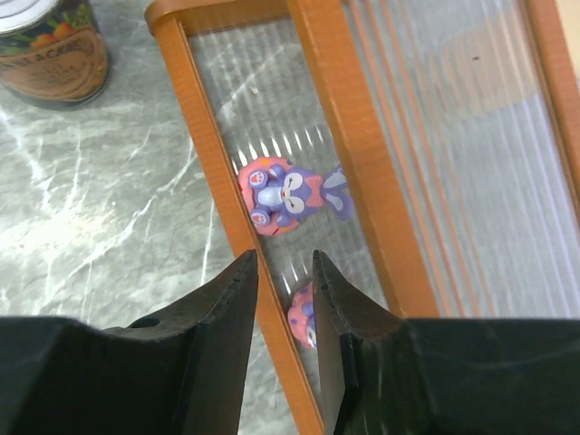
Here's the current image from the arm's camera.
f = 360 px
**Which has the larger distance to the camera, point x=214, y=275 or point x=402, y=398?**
point x=214, y=275

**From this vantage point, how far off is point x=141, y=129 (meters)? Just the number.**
0.267

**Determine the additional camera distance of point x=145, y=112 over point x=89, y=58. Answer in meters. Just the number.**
0.056

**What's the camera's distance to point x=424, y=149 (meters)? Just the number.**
0.160

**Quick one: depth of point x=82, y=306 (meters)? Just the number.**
0.252

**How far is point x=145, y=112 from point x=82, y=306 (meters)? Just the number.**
0.149

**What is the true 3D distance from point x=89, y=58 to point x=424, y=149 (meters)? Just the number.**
0.200

